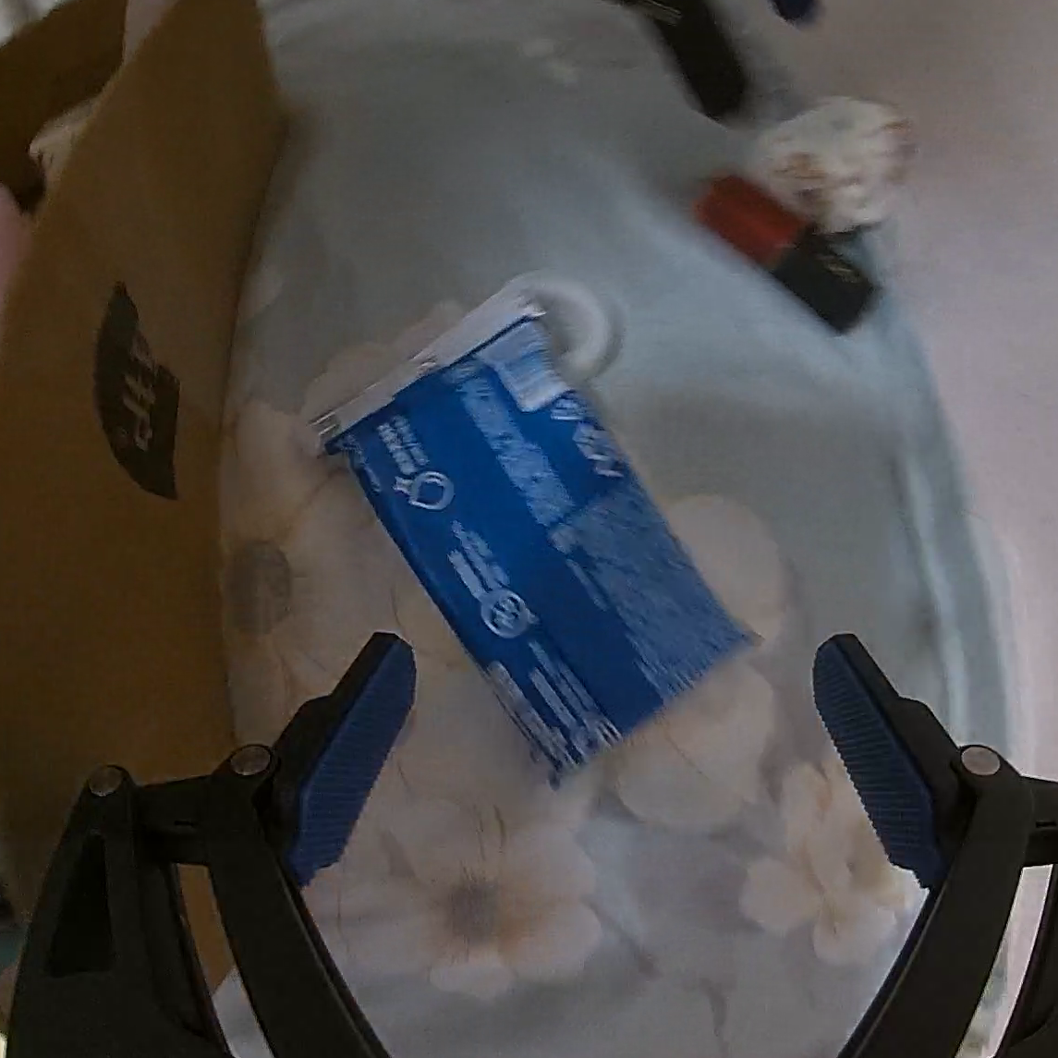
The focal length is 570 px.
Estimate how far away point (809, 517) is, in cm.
17.5
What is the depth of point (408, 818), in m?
0.13
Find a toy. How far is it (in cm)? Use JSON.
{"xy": [841, 155], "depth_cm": 17.2}
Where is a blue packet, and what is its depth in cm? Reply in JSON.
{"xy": [536, 525], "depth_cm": 13.6}
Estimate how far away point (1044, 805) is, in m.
0.06
